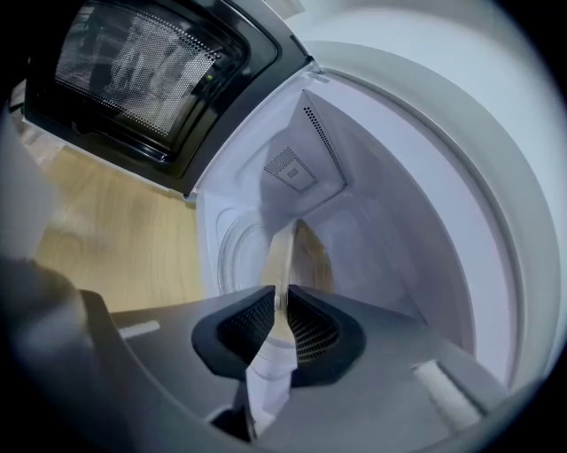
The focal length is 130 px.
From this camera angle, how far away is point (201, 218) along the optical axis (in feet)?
0.545

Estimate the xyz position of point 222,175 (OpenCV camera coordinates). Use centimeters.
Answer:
(-8.0, -6.4, 16.4)

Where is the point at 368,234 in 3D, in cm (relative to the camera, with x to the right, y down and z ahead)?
(20.2, 2.7, 28.4)

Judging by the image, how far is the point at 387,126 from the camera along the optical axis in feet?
0.172

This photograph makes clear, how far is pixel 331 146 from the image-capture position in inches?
7.03

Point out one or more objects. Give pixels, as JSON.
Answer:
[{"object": "clear container", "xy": [285, 247]}]

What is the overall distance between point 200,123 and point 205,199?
0.320 feet

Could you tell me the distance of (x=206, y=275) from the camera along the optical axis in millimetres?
142

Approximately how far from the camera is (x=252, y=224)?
22.1 centimetres

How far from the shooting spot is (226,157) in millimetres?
144

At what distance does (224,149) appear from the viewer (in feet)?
0.450

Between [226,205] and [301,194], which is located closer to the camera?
[226,205]

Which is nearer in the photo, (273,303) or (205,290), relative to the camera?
(273,303)

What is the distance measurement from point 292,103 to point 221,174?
0.119 metres

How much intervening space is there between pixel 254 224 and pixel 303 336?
176mm

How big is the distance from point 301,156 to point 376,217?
0.699 ft

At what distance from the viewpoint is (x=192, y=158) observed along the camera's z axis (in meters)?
0.138

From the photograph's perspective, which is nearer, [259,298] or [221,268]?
[259,298]
